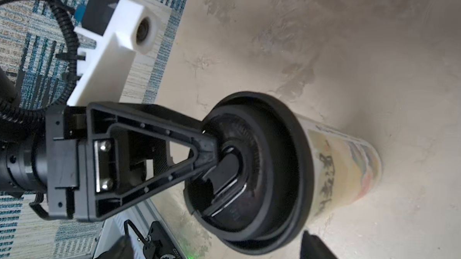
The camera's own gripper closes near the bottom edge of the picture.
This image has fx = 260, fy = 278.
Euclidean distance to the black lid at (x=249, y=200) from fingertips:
0.048 m
